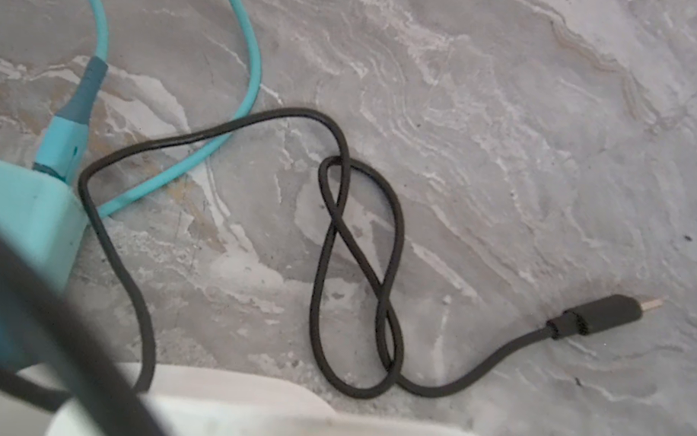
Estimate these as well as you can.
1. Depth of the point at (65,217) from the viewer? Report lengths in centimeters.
Approximately 11.8 centimeters.
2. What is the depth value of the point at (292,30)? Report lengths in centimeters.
Approximately 18.2 centimeters.
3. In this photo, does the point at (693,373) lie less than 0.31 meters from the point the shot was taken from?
Yes.
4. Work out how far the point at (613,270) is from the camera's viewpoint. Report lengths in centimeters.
Approximately 17.4 centimeters.
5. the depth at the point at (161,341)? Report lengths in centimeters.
Approximately 14.0 centimeters.
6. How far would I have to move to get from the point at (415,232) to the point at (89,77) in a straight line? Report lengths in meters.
Approximately 0.106 meters.
